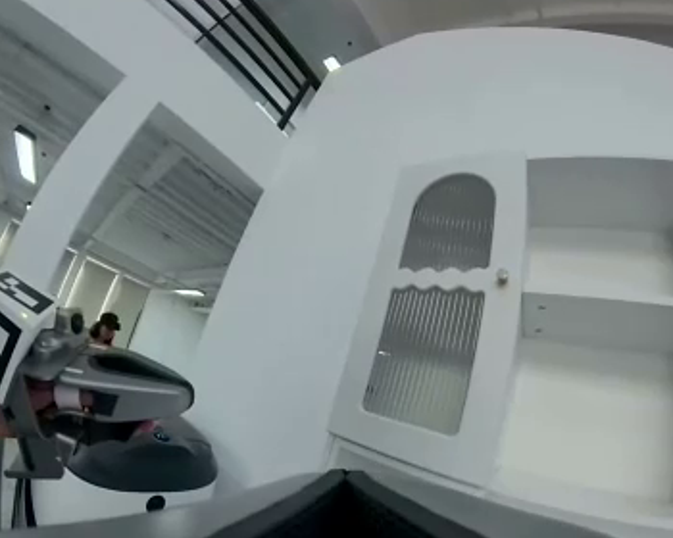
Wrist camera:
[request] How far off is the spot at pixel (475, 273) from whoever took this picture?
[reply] approx. 46.6 centimetres
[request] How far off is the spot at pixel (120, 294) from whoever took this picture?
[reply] approx. 572.1 centimetres
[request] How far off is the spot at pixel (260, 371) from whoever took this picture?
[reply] approx. 99.2 centimetres
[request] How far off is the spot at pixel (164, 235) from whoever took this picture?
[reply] approx. 330.2 centimetres
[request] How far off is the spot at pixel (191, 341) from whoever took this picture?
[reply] approx. 538.5 centimetres
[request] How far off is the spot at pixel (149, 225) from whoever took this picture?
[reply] approx. 313.1 centimetres
